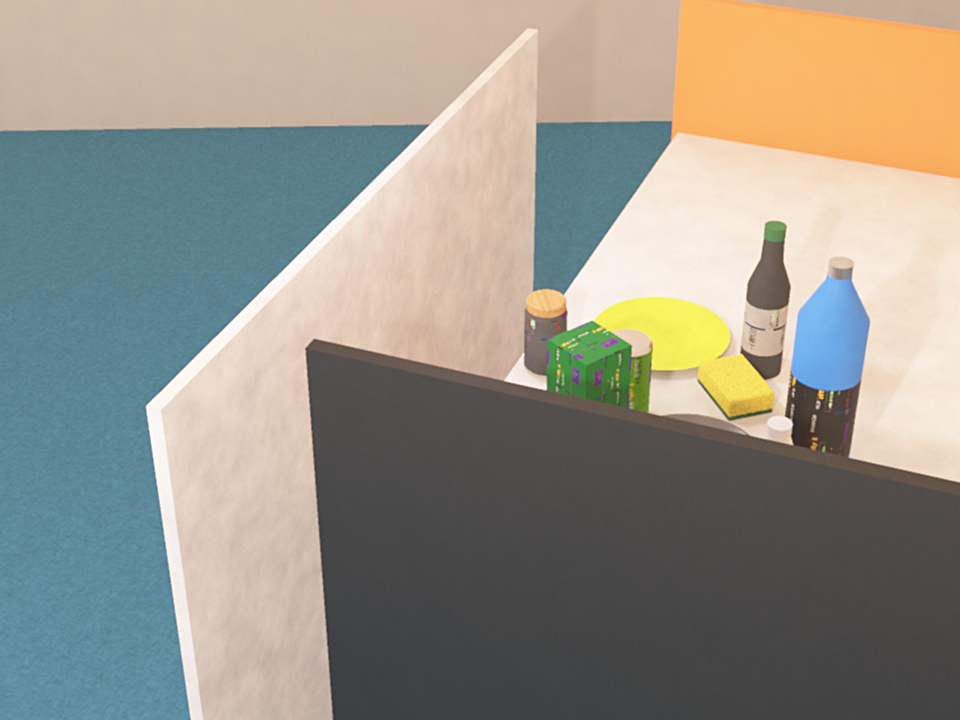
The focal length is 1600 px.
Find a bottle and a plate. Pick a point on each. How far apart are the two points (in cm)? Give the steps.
Bottle: pixel (828, 363), depth ≈ 194.0 cm
Plate: pixel (670, 329), depth ≈ 236.3 cm
Offset across the image ≈ 15.0 cm
Depth offset = 236.3 − 194.0 = 42.3 cm
Straight-line distance = √(offset across the image² + depth offset²) = √(15.0² + 42.3²) = 44.9 cm
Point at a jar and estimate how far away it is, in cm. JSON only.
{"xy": [542, 327], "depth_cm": 221.8}
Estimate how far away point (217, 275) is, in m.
4.29
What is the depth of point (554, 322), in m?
2.21
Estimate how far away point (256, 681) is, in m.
2.37
